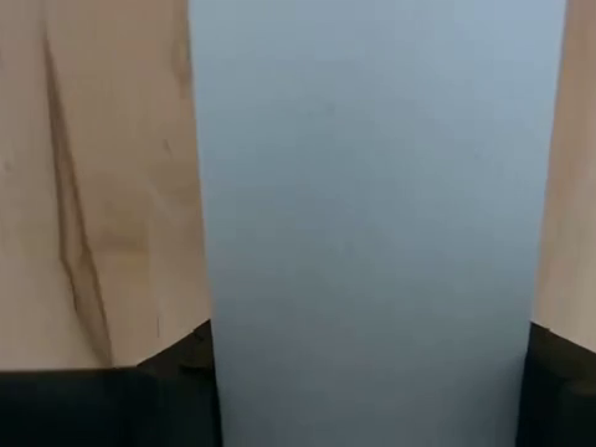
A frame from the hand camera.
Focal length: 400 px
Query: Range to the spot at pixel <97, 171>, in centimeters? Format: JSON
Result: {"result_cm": 11.6}
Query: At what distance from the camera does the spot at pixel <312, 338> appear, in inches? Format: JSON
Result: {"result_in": 2.4}
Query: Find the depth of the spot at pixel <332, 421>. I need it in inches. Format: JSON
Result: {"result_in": 2.6}
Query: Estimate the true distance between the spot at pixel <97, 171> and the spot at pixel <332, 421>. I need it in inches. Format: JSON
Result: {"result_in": 3.6}
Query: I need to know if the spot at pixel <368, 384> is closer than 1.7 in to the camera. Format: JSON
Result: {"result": false}
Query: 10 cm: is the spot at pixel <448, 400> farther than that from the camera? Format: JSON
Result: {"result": false}
